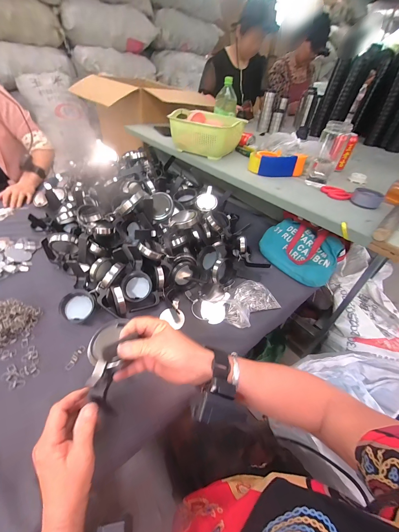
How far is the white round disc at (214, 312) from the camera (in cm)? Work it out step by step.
Edge pixels: (200, 312), (225, 312)
Real size across the view: about 6.0 cm
Size in the image = 225 - 200 = 25 px
Focal length: about 220 px
Distance from the camera = focal length * real size / size in the image = 220 * 6.0 / 25 = 52.8 cm
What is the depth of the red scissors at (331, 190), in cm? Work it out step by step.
Edge pixels: (305, 183), (351, 195)
Real size across the view: about 13.6 cm
Size in the image = sqrt((351 - 305)^2 + (195 - 183)^2) = 48 px
Distance from the camera = focal length * real size / size in the image = 220 * 13.6 / 48 = 62.3 cm
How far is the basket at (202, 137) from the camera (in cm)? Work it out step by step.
Edge pixels: (167, 116), (244, 131)
Real size across the view: about 28.0 cm
Size in the image = sqrt((244 - 167)^2 + (131 - 116)^2) = 78 px
Distance from the camera = focal length * real size / size in the image = 220 * 28.0 / 78 = 79.0 cm
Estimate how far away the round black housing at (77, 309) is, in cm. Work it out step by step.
Edge pixels: (59, 307), (95, 307)
Real size across the view: about 7.8 cm
Size in the image = 95 - 59 = 36 px
Distance from the camera = focal length * real size / size in the image = 220 * 7.8 / 36 = 47.7 cm
